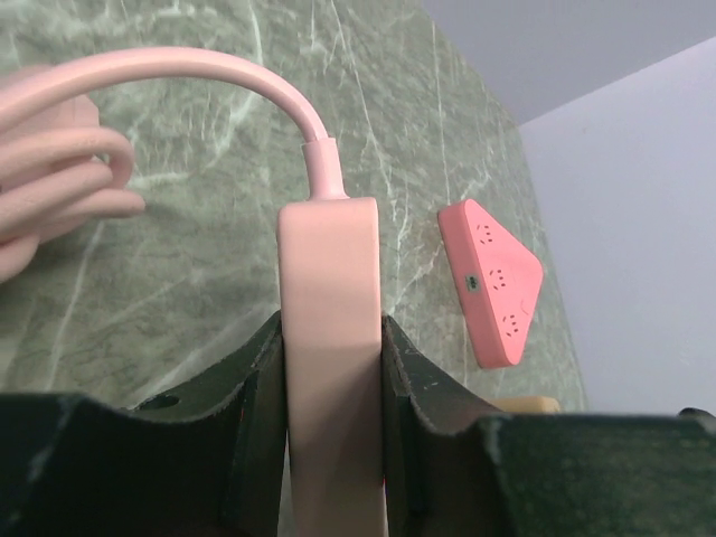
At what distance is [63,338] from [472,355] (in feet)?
1.05

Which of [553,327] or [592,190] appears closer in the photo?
[553,327]

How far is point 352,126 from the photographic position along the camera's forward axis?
0.33m

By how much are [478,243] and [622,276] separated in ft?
1.50

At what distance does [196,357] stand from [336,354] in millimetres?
86

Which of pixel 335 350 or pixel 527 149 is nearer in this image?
pixel 335 350

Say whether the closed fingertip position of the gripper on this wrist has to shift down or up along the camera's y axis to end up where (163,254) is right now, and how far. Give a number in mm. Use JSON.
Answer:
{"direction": "up", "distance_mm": 24}

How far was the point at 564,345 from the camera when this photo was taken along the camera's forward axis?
25.99 inches

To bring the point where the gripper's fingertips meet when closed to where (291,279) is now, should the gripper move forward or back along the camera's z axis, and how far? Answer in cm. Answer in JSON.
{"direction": "back", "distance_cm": 3.5}

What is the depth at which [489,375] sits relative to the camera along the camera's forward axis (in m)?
0.40

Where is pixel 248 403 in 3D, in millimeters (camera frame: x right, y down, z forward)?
(-19, 24, 79)

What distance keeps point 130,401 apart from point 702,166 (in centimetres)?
81.6

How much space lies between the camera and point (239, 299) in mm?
201

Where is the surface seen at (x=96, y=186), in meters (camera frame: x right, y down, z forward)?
(-0.069, -0.023, 0.116)

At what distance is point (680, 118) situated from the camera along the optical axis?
0.68 metres

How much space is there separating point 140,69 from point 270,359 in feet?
0.26

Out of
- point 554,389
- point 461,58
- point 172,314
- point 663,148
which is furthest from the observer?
point 663,148

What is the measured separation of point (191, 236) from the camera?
18.9cm

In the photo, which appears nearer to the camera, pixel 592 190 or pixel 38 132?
pixel 38 132

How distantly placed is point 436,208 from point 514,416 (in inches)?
15.17

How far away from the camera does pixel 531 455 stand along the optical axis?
0.03 m

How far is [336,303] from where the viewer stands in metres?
0.12

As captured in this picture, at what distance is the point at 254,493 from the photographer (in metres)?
0.08

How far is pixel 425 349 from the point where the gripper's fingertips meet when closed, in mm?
187

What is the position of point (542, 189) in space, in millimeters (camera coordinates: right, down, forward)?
(340, -150, 799)

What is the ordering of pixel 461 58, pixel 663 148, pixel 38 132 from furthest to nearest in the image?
pixel 663 148 > pixel 461 58 > pixel 38 132

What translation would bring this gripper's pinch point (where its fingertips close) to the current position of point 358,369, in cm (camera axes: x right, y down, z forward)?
(0.6, 0.8, -3.4)
